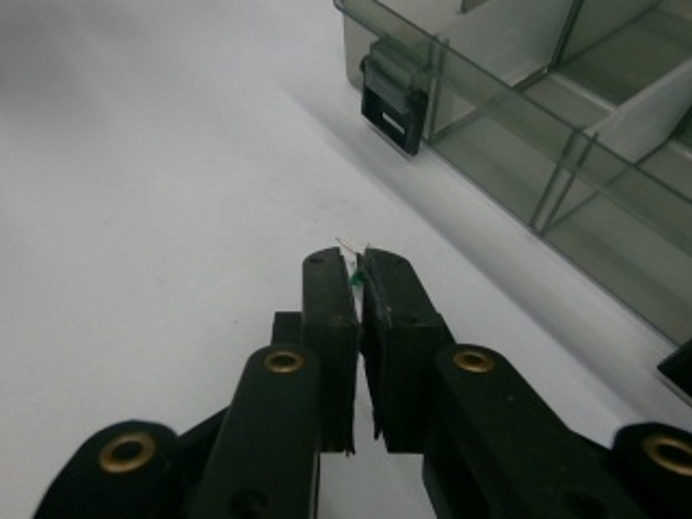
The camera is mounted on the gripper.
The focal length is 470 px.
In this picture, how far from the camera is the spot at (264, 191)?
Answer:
It's about 6.3 in away.
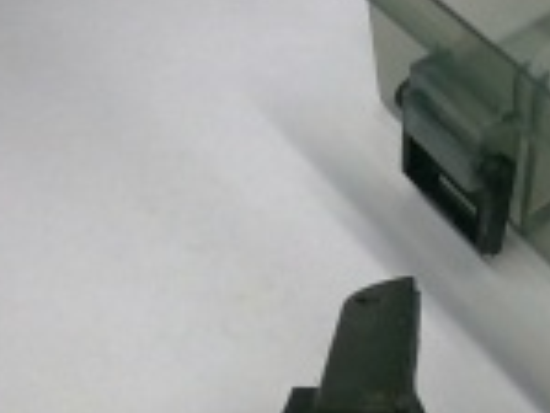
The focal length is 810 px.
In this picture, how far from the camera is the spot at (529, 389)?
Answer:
It's about 5.2 in away.
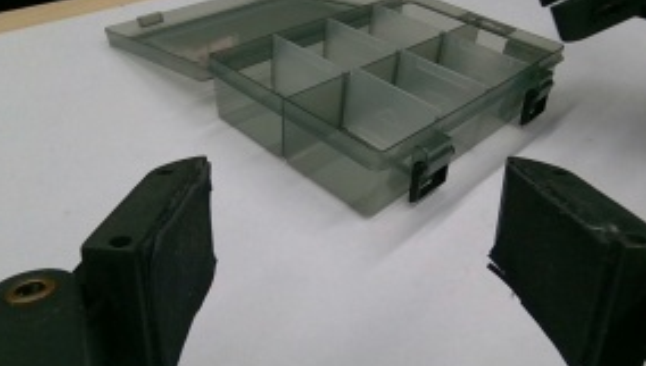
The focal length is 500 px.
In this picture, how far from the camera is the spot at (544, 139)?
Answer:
It's about 12.4 in away.
